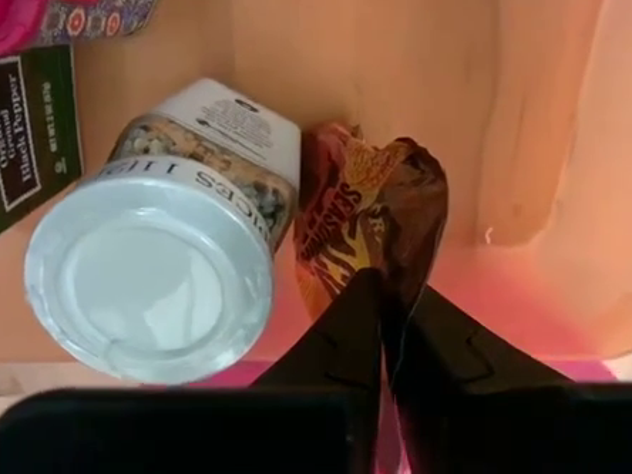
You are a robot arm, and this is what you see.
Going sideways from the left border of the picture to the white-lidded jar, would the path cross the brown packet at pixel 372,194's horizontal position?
No
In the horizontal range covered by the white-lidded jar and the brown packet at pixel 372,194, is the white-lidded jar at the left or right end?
Left
